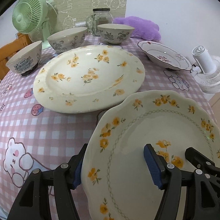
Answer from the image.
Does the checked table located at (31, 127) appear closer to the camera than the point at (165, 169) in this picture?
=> no
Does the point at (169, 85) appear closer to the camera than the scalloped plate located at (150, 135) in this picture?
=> no
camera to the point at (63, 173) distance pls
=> 6.4 cm
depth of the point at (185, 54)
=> 48.6 cm
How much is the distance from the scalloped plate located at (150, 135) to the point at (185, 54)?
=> 70.8 cm
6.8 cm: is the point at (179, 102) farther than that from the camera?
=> yes
